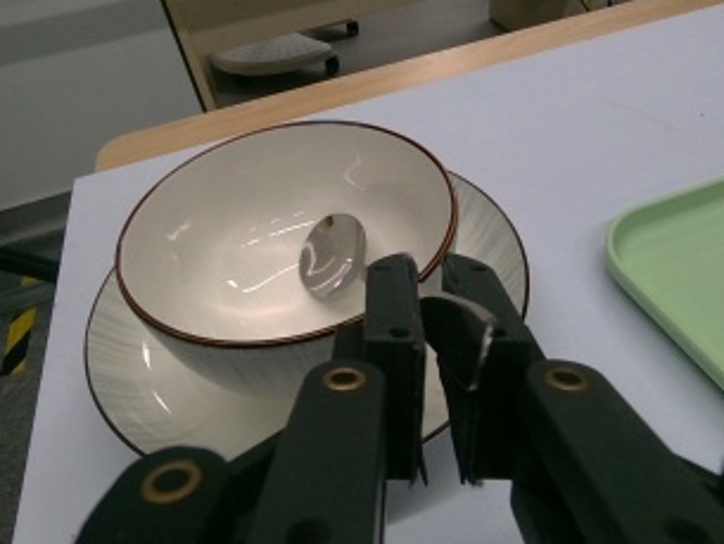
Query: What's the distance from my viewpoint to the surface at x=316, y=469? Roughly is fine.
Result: 6 centimetres.
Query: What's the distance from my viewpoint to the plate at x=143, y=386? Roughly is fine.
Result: 20 centimetres.
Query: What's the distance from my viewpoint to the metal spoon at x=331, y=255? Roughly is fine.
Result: 21 centimetres.
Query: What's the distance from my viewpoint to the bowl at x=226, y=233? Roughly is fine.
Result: 21 centimetres.
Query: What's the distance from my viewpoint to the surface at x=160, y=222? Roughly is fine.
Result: 19 centimetres.
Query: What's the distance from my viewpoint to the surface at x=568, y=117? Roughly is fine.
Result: 33 centimetres.
